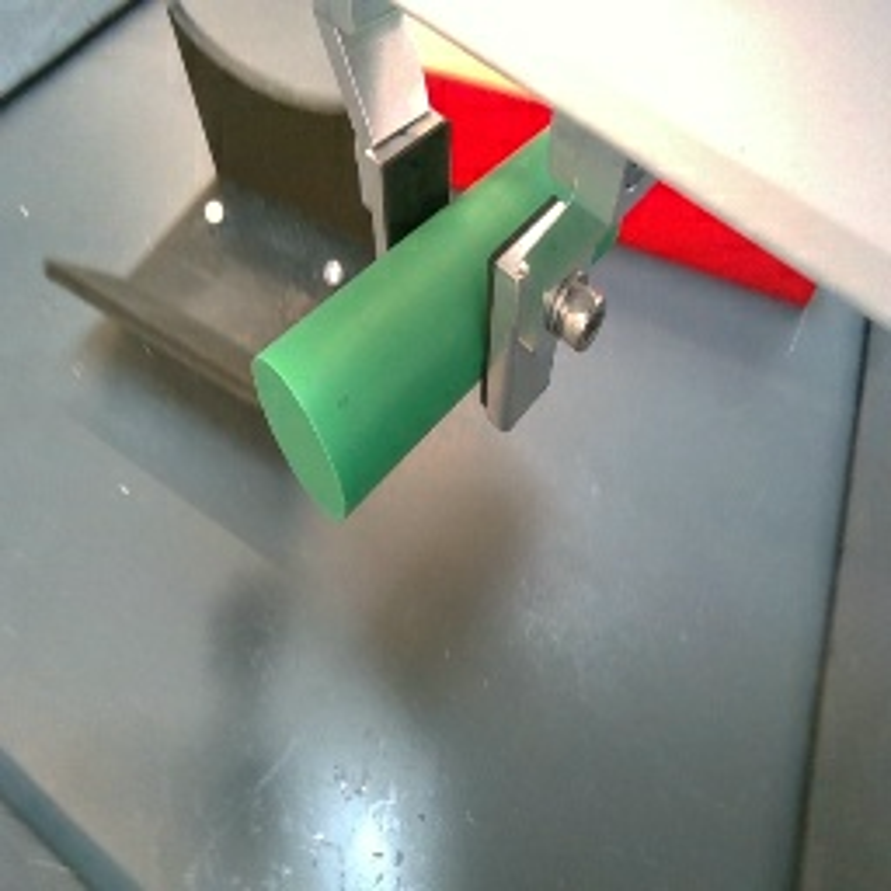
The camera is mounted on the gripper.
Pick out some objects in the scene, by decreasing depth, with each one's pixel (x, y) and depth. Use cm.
- black curved bracket: [248, 259], 27.1 cm
- red block: [489, 123], 26.9 cm

